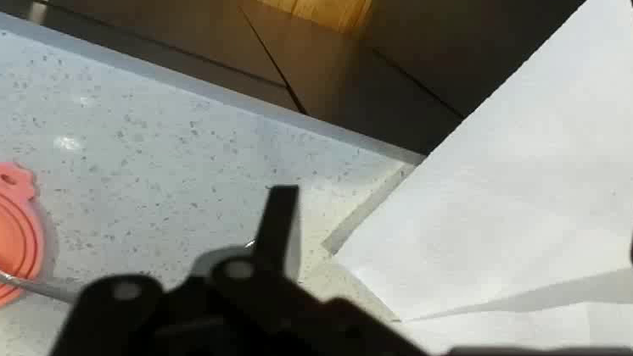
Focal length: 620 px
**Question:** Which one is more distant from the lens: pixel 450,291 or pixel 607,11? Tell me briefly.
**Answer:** Between pixel 450,291 and pixel 607,11, the greater distance from the camera belongs to pixel 450,291.

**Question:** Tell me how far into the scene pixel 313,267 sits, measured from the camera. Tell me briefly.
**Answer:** In camera coordinates, pixel 313,267 has a depth of 482 mm.

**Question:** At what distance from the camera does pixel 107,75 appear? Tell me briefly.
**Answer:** From the viewpoint of this photo, pixel 107,75 is 398 mm away.

